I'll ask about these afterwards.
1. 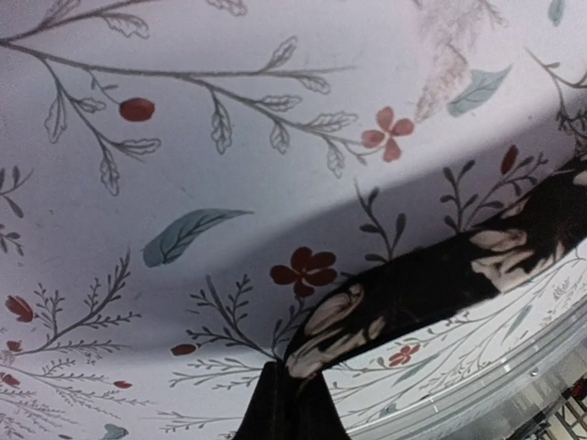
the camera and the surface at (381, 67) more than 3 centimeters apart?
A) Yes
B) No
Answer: A
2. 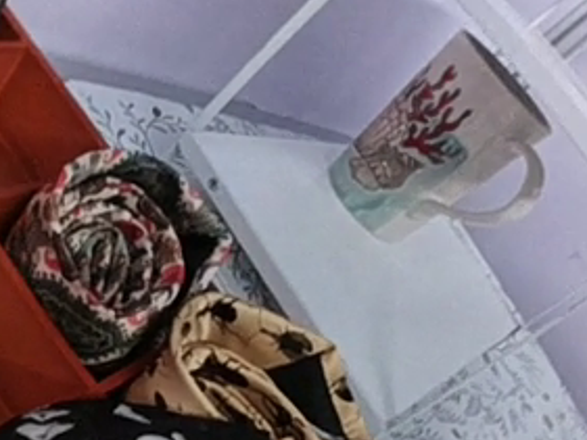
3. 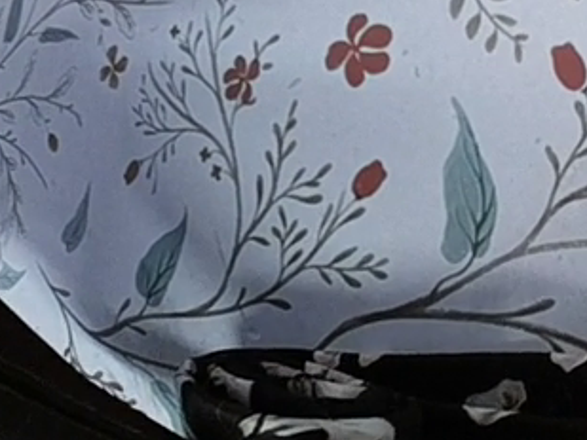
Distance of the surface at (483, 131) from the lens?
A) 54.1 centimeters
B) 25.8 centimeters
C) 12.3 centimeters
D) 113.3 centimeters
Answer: C
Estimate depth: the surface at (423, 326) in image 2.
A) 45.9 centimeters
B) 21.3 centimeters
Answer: A
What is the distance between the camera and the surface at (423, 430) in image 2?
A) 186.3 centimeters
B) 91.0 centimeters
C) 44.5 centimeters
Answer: C
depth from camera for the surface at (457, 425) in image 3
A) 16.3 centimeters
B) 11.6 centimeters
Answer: B
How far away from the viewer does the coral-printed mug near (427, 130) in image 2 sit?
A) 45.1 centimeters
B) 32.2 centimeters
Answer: A
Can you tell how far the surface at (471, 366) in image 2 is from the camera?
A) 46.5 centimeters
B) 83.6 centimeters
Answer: A
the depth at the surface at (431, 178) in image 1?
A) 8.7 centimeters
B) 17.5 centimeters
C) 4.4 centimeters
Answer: A
